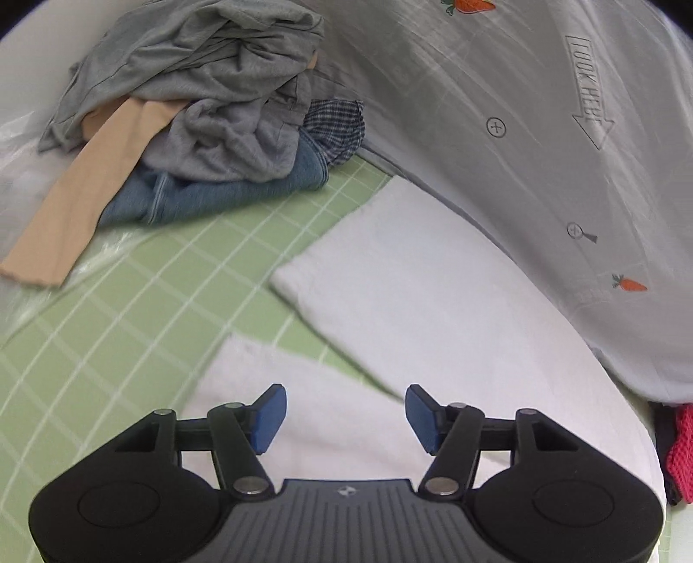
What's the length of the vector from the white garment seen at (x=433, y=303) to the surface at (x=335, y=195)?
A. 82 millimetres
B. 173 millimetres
B.
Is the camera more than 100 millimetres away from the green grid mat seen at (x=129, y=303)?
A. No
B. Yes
B.
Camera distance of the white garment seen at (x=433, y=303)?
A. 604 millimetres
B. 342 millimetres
B.
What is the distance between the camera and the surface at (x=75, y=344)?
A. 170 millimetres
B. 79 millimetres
A.
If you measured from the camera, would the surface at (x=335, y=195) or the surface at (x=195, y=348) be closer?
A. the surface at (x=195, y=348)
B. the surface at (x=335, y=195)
A.
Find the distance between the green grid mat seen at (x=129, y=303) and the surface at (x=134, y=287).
15 millimetres
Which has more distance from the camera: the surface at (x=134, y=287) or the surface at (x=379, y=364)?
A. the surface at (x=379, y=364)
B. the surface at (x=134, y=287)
A.
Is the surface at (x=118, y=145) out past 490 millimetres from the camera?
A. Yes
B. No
B.
